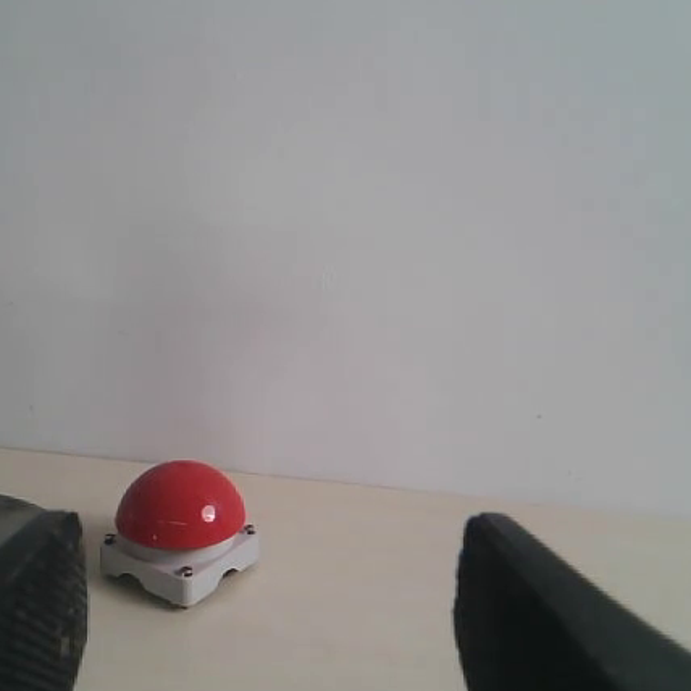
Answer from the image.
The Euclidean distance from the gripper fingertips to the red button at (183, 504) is 417mm.
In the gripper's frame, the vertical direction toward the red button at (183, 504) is down.
